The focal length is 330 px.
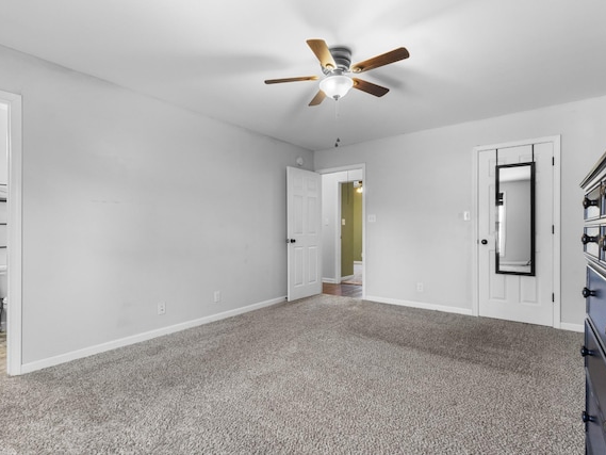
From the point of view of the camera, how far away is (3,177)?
3.70 meters

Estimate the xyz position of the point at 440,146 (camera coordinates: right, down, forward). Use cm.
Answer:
(182, -108, 450)

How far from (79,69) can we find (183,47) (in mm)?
1075

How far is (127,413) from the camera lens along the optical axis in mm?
2000

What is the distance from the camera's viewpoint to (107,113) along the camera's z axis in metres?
3.05

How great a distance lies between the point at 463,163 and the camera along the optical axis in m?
4.33

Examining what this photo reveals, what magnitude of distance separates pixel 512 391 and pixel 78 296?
11.3ft

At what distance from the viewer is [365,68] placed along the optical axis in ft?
7.64

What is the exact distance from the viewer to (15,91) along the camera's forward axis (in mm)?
2511

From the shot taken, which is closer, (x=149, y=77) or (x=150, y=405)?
(x=150, y=405)

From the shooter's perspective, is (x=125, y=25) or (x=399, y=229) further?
(x=399, y=229)

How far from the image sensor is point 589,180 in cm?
129

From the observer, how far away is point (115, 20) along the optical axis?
2162mm

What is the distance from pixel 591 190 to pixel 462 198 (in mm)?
3247

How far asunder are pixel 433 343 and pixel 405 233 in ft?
6.08

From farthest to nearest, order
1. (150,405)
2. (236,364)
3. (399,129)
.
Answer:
(399,129) > (236,364) > (150,405)

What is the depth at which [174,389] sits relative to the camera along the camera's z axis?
7.55 feet

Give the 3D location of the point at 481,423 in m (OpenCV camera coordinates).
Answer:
(1.02, 1.11, 1.93)

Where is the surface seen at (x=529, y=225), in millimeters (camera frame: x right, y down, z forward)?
(2609, -24, 3928)

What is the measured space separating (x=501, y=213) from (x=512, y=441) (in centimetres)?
296

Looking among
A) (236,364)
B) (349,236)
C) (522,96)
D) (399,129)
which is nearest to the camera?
(236,364)

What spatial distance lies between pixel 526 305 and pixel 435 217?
4.74ft

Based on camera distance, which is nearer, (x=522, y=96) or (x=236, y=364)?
(x=236, y=364)
